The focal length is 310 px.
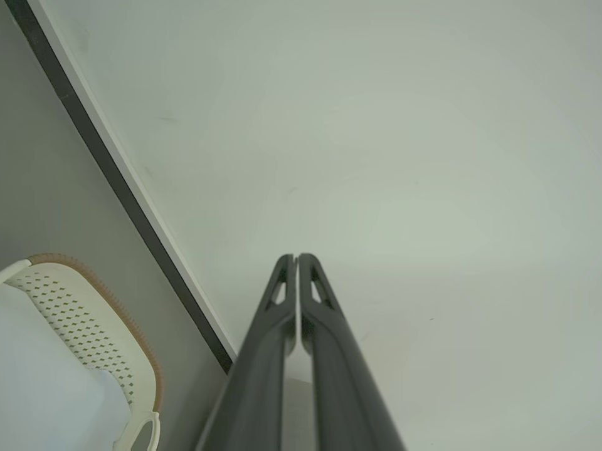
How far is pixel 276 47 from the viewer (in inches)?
20.24

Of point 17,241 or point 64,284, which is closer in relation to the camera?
point 64,284

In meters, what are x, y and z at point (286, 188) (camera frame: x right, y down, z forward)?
(-0.029, -0.074, 0.623)

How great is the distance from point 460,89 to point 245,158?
15.58 inches

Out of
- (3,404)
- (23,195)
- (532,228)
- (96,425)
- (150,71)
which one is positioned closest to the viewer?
(3,404)

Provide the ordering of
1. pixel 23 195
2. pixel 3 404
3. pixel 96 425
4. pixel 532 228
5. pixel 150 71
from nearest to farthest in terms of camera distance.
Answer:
pixel 3 404
pixel 96 425
pixel 23 195
pixel 150 71
pixel 532 228

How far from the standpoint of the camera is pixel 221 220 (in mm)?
668

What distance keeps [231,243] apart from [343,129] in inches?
13.57

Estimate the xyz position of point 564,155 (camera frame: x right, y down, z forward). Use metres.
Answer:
(0.467, -0.126, 0.546)

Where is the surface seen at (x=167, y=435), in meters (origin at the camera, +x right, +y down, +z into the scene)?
(-0.293, 0.460, 0.623)

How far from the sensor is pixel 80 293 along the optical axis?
40.3cm

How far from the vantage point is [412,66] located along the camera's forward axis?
511 mm

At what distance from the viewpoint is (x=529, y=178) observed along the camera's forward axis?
57.2 centimetres

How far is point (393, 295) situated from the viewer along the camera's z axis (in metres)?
0.72

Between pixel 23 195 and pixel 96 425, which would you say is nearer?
pixel 96 425

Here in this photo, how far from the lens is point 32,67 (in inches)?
20.69

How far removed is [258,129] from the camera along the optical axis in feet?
1.89

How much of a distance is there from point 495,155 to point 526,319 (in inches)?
16.70

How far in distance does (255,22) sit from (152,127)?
10.69 inches

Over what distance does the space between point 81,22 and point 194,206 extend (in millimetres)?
380

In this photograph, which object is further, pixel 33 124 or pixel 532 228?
pixel 532 228

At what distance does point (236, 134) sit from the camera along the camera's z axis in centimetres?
58.3

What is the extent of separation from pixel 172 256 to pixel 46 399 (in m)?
0.38
